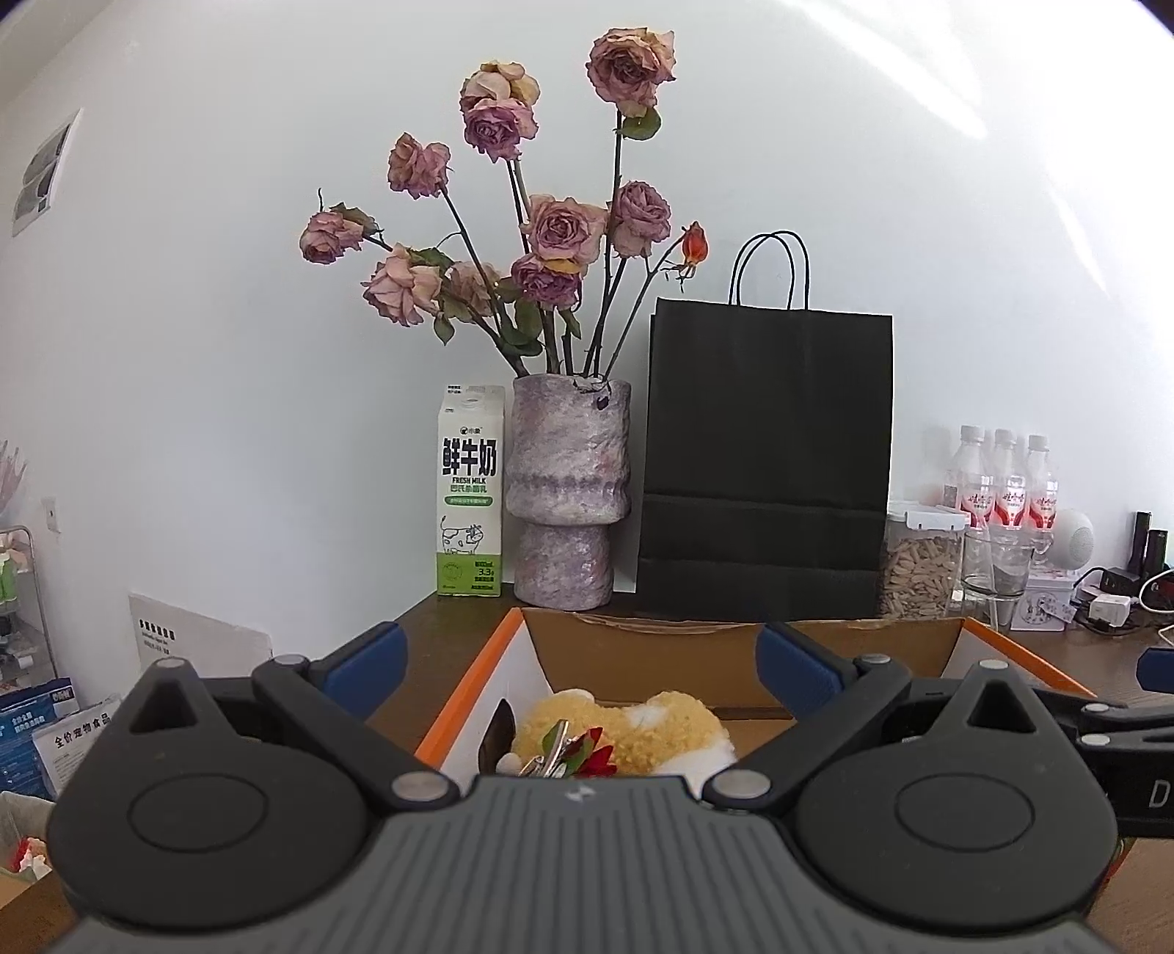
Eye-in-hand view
Considering only the image's vertical axis, the way the yellow plush toy at pixel (670, 733) lies from the black paper bag at pixel (768, 405) is down.
To get the black paper bag at pixel (768, 405) to the position of the milk carton at pixel (470, 461), move it in camera terms 30 cm left, 5 cm down and 6 cm forward.
Since the yellow plush toy at pixel (670, 733) won't move, the milk carton at pixel (470, 461) must go to the right in the image to meet it.
the on-screen vertical direction for getting the cardboard box at pixel (540, 654) to the black paper bag at pixel (768, 405) is up
The side of the image the black paper bag at pixel (768, 405) must move toward to reach the cardboard box at pixel (540, 654) is the left.
toward the milk carton at pixel (470, 461), the camera-relative depth direction for the yellow plush toy at pixel (670, 733): farther
